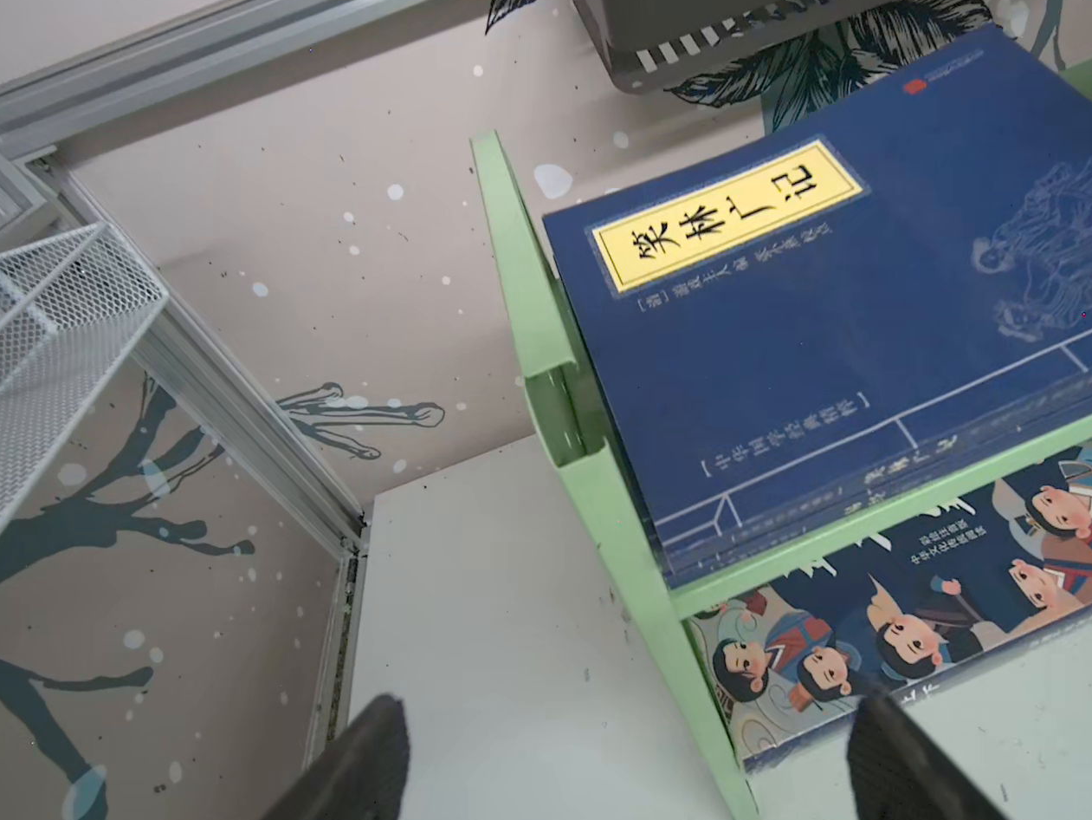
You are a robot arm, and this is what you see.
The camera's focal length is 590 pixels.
Operator: Moving at the same steady speed straight from the camera, which could the gripper reach last, the cartoon-cover book at (914, 607) or the top navy book at (937, 253)?
Options: the cartoon-cover book | the top navy book
Robot: the cartoon-cover book
Operator: Would you be wrong to say the cartoon-cover book at (914, 607) is in neither the centre nor the right of the picture?
Options: no | yes
Robot: yes
